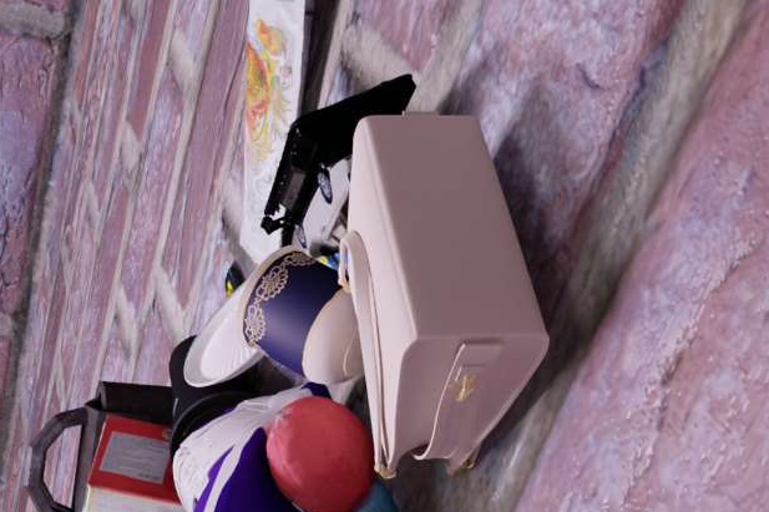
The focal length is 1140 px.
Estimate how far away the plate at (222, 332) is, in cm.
103.3
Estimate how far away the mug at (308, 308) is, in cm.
86.2
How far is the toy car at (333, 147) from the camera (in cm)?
82.4
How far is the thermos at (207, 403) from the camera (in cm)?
110.7
